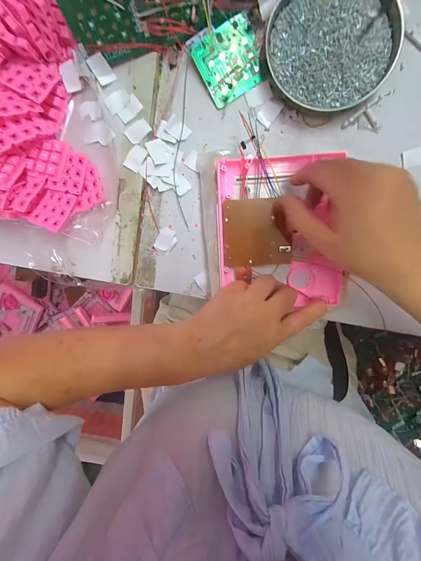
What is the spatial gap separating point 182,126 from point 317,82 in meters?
0.16

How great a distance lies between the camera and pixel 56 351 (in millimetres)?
252

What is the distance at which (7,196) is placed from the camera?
0.29 m

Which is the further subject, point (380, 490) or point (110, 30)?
point (110, 30)

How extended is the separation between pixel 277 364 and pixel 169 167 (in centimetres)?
31.6

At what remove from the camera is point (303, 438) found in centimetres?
22.5

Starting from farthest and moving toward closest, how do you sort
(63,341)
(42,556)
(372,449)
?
(63,341)
(372,449)
(42,556)

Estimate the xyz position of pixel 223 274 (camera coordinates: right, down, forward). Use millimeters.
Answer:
(15, -7, 300)

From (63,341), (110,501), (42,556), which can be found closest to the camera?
(42,556)

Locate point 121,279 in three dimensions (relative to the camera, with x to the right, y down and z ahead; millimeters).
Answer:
(-118, -1, 343)

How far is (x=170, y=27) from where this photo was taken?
0.29 meters

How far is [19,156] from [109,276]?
0.553 feet

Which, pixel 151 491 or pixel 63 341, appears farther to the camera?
pixel 63 341

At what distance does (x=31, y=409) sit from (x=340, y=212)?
1.009ft

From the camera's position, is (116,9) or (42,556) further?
(116,9)

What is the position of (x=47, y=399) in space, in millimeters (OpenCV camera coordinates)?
(-153, 112, 244)

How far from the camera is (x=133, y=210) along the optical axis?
1.078ft

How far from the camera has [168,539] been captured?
161 millimetres

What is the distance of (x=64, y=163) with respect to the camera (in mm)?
314

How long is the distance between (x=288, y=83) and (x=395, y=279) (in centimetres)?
24.8

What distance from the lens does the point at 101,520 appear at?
179 millimetres

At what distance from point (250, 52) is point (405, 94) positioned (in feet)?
0.60

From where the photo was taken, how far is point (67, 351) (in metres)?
0.25
